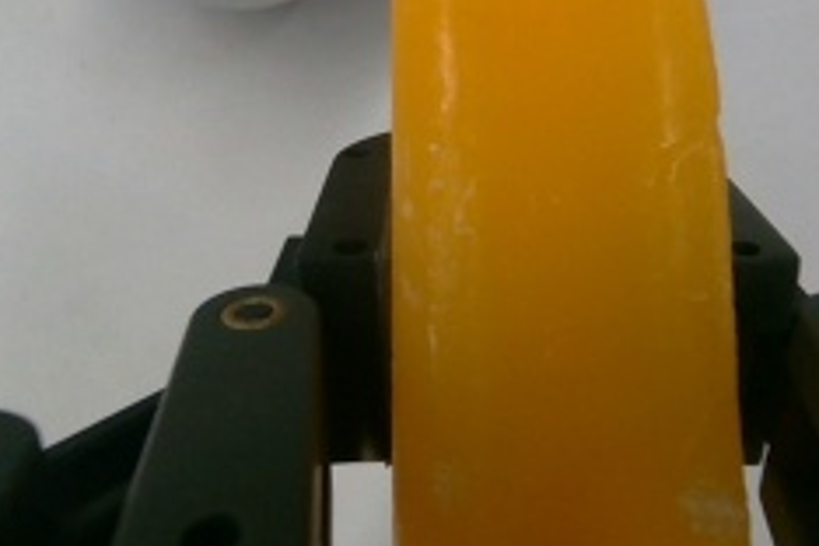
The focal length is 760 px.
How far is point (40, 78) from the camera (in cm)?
20.6
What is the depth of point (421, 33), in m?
0.078
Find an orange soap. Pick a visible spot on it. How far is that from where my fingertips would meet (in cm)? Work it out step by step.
Where the fingertips would meet: pixel (499, 184), depth ≈ 10.8 cm
Orange soap: pixel (565, 365), depth ≈ 7.1 cm
Ahead = object depth - fingertip depth = 7.1 - 10.8 = -3.7 cm
Right of the fingertips ≈ 0.5 cm
Down from the fingertips ≈ 1.9 cm
Total distance = √(ahead² + right² + down²) = √((-3.7)² + 0.5² + 1.9²) = 4.2 cm
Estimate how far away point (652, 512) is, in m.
0.070
